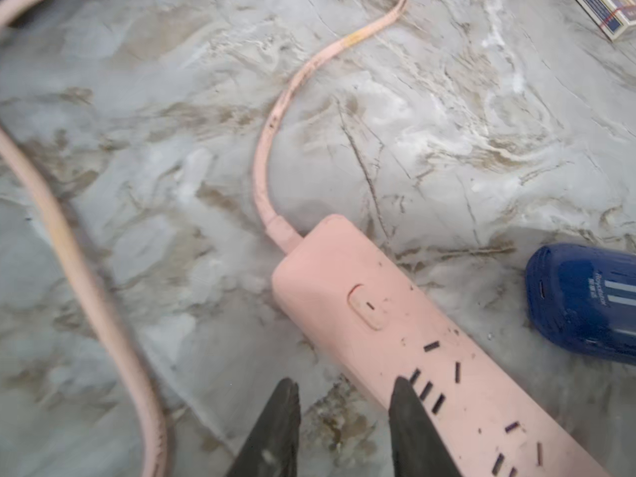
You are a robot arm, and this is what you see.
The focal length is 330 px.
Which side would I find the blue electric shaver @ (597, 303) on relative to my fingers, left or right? Right
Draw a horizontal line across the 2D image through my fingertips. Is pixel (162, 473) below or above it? Below
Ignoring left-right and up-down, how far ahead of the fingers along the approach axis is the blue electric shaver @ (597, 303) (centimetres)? 6.2 centimetres
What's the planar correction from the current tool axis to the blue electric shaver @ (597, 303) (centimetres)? 12.2 centimetres to the right / 2.4 centimetres down
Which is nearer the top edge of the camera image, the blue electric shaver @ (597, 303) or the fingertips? The blue electric shaver @ (597, 303)
